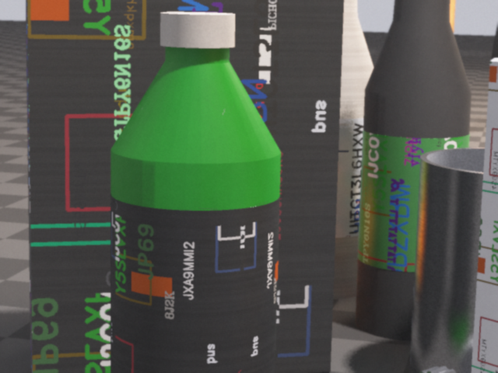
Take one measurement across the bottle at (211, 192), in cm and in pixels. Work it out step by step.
Actual size ≈ 6.8 cm
Edge pixels: (110, 192), (278, 192)
Apparent size = 278 - 110 = 168 px
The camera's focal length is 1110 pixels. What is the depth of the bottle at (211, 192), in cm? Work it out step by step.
Depth = focal length · actual size / apparent size = 1110 · 6.8 / 168 = 44.9 cm
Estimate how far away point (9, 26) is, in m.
4.70
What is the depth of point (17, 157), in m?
1.24
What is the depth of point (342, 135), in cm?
68.4
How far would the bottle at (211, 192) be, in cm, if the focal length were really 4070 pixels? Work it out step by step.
Depth = focal length · actual size / apparent size = 4070 · 6.8 / 168 = 164.7 cm
